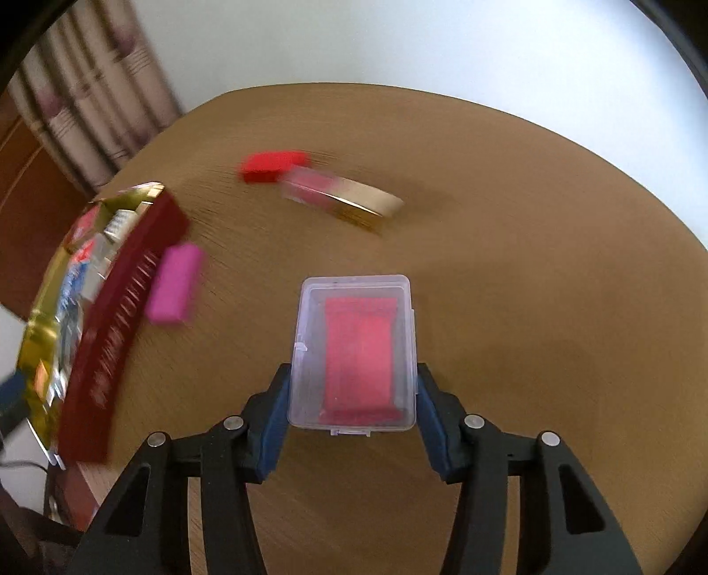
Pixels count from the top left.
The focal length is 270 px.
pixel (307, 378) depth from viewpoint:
10 cm
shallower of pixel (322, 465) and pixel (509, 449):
pixel (509, 449)
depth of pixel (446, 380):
12 cm
